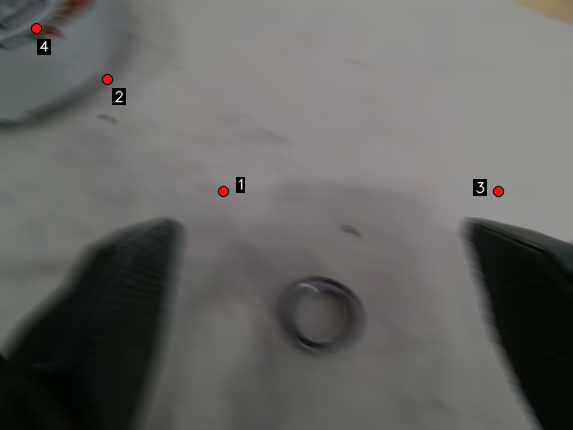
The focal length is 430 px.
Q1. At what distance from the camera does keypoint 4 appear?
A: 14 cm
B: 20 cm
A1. A

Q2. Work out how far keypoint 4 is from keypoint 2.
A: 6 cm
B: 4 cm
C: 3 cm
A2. C

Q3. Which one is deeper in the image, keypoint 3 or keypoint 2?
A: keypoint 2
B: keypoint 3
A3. A

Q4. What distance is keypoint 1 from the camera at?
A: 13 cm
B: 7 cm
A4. A

